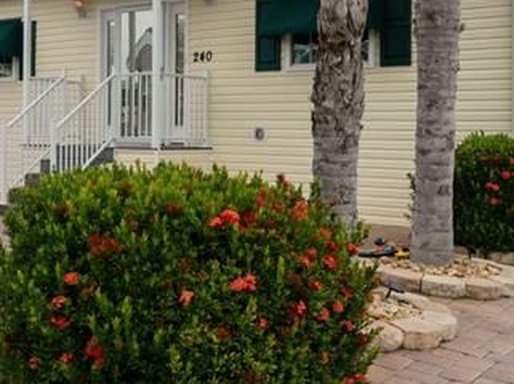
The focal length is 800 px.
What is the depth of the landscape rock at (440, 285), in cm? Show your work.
Opposite edges: (421, 284), (466, 289)
Actual span ≈ 32.7 cm
Span in pixels = sqrt((466 - 421)^2 + (289 - 284)^2) = 45 px
Depth = focal length * actual span / span in pixels = 800 * 32.7 / 45 = 581.3 cm
